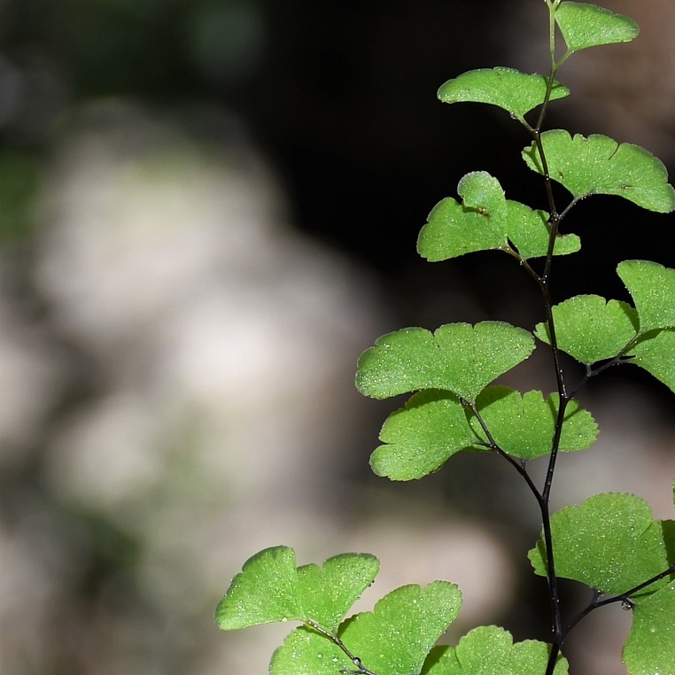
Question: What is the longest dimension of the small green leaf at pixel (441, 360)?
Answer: ~1.5 cm

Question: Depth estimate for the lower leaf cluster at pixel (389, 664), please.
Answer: ~12.6 cm

